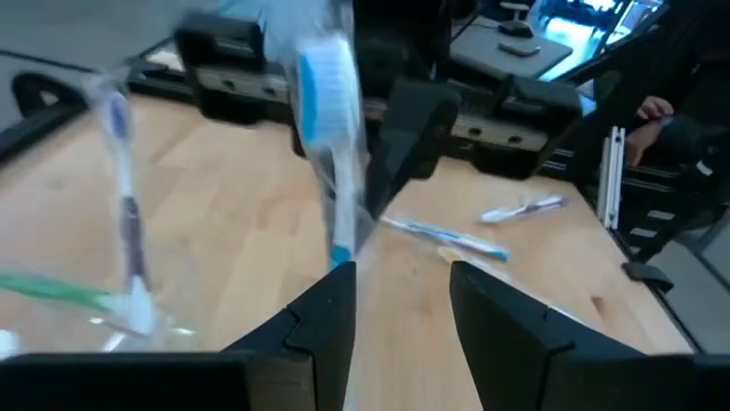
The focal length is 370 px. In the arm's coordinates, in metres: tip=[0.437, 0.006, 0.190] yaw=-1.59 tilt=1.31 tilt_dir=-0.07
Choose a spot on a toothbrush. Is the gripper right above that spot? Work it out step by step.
Toothbrush: pixel (325, 126)
Spot straight below the gripper: below the image
Offset right in the image ~ -0.030 m
Offset up in the image ~ 0.027 m
Image right, in the arm's axes = (cos(yaw), sin(yaw)) = (cos(-1.59), sin(-1.59)) = (-0.019, -1.000)
Image up, in the arm's axes = (-sin(yaw), cos(yaw)) = (1.000, -0.019)
Move = offset right * image right + offset up * image up = -0.030 * (-0.019, -1.000) + 0.027 * (1.000, -0.019) = (0.028, 0.029) m
Goal = tip + move = (0.437, 0.006) + (0.028, 0.029) = (0.465, 0.035) m
Length of the move = sqrt(0.028**2 + 0.029**2) = 0.040 m
Lined up (within 0.02 m)? 0.040 >= 0.02, so no
